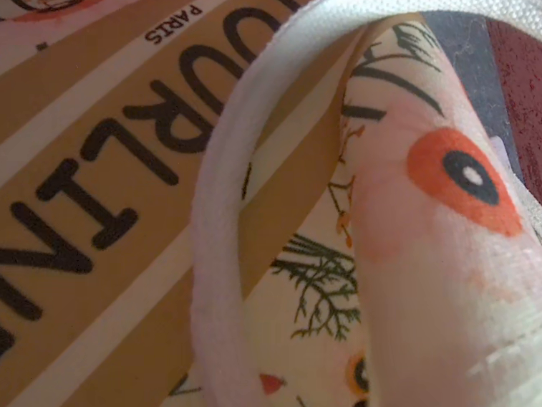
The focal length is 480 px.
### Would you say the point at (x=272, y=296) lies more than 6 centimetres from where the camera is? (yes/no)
Yes.

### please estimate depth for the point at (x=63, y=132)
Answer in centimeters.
15.3 centimetres.

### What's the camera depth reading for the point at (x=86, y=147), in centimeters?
14.9 centimetres.

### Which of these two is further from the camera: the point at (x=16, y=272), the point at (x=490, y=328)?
The point at (x=16, y=272).

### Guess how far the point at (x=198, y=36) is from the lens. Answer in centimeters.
16.5 centimetres.

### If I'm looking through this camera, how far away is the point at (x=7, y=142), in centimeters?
15.5 centimetres.

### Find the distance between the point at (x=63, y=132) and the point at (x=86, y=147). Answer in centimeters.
1.0 centimetres.

